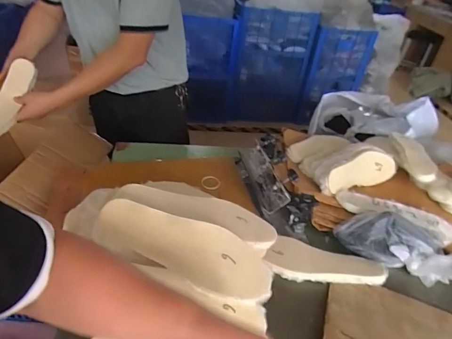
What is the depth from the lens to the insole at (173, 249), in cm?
51.8
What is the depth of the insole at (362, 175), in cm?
89.6
